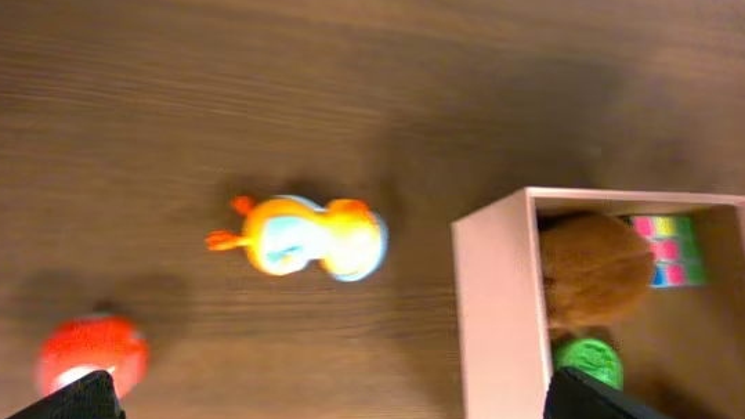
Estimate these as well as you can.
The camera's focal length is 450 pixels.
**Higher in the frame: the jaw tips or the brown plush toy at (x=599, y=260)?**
The brown plush toy at (x=599, y=260) is higher in the frame.

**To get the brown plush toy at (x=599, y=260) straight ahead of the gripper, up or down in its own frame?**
In the gripper frame, the vertical direction toward the brown plush toy at (x=599, y=260) is down.

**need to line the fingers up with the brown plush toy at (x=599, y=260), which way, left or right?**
The brown plush toy at (x=599, y=260)? right.

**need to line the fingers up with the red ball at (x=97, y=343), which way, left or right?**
The red ball at (x=97, y=343)? left.

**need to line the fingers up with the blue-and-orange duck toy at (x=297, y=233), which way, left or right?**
The blue-and-orange duck toy at (x=297, y=233)? left.

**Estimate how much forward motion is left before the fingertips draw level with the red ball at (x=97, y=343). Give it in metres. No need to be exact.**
About 0.14 m along the axis.

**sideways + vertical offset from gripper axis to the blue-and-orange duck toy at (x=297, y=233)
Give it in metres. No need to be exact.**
To center the blue-and-orange duck toy at (x=297, y=233) on the tool axis, the gripper moves 0.03 m to the left and 0.06 m down.

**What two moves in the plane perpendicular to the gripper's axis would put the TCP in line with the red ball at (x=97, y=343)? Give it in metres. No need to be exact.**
To center the red ball at (x=97, y=343) on the tool axis, the gripper moves 0.14 m to the left and 0.10 m down.

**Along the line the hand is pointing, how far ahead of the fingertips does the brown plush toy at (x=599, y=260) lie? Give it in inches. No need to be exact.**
Still 8 in.

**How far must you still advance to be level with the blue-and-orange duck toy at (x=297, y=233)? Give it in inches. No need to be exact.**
The blue-and-orange duck toy at (x=297, y=233) is 8 in ahead.

